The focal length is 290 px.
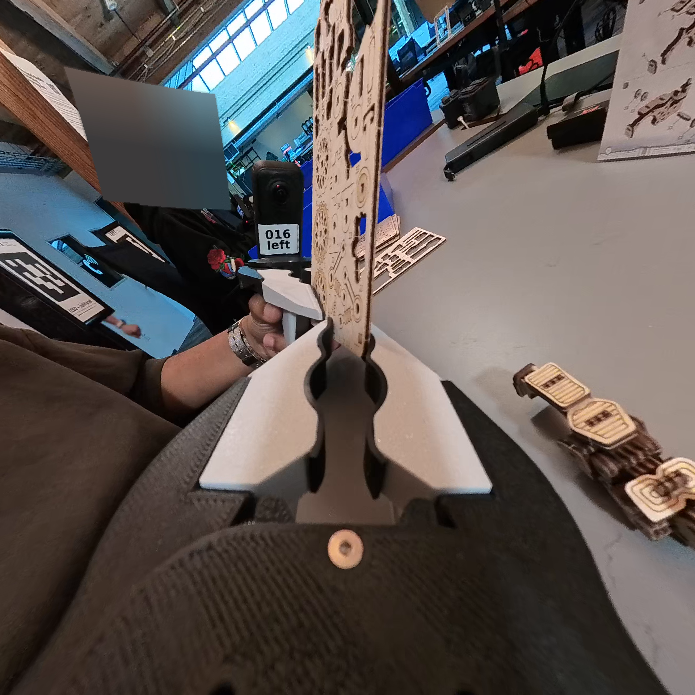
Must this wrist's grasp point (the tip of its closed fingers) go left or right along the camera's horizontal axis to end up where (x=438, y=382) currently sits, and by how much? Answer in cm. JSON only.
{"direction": "right", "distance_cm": 2.9}

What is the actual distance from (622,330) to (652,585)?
12.5cm

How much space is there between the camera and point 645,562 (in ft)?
0.36

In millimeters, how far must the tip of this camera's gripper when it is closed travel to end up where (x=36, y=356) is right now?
330

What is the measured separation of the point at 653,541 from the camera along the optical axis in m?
0.11

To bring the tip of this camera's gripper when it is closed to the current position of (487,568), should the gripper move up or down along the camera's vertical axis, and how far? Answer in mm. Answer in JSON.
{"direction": "down", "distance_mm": 50}

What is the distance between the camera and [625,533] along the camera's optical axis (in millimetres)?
118

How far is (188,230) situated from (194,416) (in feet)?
2.88

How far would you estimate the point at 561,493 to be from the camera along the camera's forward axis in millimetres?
138

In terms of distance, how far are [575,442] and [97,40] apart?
6.74 meters

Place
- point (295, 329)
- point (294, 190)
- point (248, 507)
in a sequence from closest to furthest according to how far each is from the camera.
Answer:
point (248, 507), point (295, 329), point (294, 190)

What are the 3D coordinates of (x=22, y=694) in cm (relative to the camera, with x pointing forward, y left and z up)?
(3.9, 4.4, -4.6)

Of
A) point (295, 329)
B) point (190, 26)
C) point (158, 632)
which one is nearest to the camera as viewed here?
point (158, 632)

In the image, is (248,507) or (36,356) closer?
(248,507)

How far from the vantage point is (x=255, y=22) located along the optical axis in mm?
4971

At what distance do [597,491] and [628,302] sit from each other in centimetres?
12.0

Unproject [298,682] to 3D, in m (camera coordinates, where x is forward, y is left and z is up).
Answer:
(0.037, 0.006, -0.043)

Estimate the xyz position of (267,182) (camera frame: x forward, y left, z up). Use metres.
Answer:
(0.253, 0.070, 0.143)

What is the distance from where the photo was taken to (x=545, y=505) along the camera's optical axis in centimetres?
6.0

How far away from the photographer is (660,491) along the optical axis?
3.84 inches

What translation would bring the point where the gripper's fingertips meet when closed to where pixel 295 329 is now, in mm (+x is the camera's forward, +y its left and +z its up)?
(58, 37, -1)

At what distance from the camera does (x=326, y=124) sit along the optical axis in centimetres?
14.9

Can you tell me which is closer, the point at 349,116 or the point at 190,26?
the point at 349,116

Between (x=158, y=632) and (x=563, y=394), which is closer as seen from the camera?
(x=158, y=632)

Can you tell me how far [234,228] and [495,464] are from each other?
1.39m

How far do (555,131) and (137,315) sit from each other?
495.8cm

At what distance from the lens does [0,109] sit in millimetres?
3416
